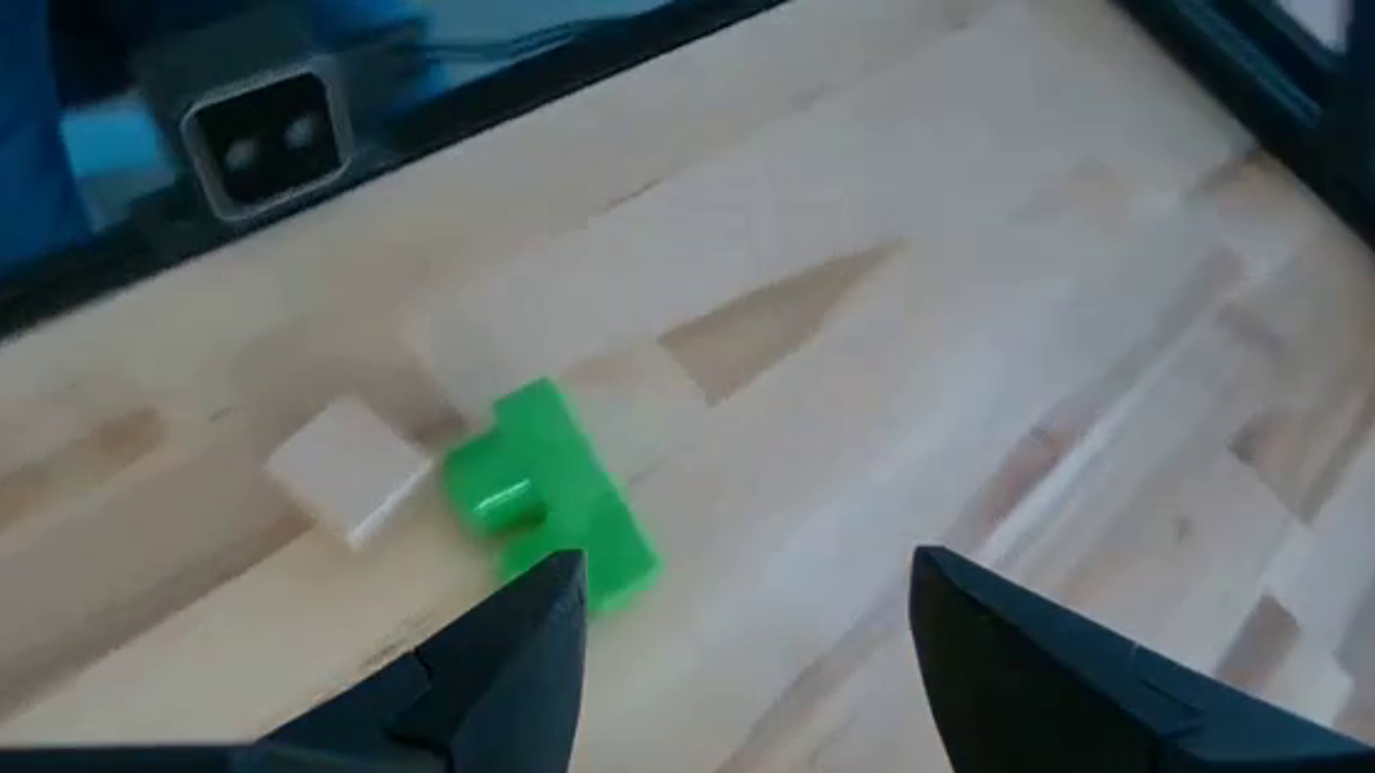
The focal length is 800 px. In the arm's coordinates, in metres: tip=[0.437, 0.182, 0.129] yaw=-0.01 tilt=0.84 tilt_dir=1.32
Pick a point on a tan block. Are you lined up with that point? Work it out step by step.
Tan block: pixel (352, 468)
Going straight down, the gripper lands at: (596, 709)
Gap right in the image ≈ -0.072 m
Gap up in the image ≈ 0.052 m
Image right, in the arm's axes = (cos(yaw), sin(yaw)) = (cos(-0.01), sin(-0.01)) = (1.000, -0.010)
Image up, in the arm's axes = (-sin(yaw), cos(yaw)) = (0.010, 1.000)
Move = gap right × image right + gap up × image up = -0.072 × (1.000, -0.010) + 0.052 × (0.010, 1.000) = (-0.071, 0.053) m
New position = tip + move = (0.437, 0.182) + (-0.071, 0.053) = (0.366, 0.235) m
Distance to move = √((-0.071)² + 0.053²) = 0.089 m
Lined up (within 0.02 m)? 0.089 ≥ 0.02, so no
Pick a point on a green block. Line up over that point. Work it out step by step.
Green block: pixel (549, 500)
Going straight down, the gripper lands at: (596, 709)
Gap right in the image ≈ -0.020 m
Gap up in the image ≈ 0.050 m
Image right, in the arm's axes = (cos(yaw), sin(yaw)) = (cos(-0.01), sin(-0.01)) = (1.000, -0.010)
Image up, in the arm's axes = (-sin(yaw), cos(yaw)) = (0.010, 1.000)
Move = gap right × image right + gap up × image up = -0.020 × (1.000, -0.010) + 0.050 × (0.010, 1.000) = (-0.019, 0.050) m
New position = tip + move = (0.437, 0.182) + (-0.019, 0.050) = (0.418, 0.232) m
Distance to move = √((-0.019)² + 0.050²) = 0.053 m
Lined up already (within 0.02 m)? 0.053 ≥ 0.02, so no
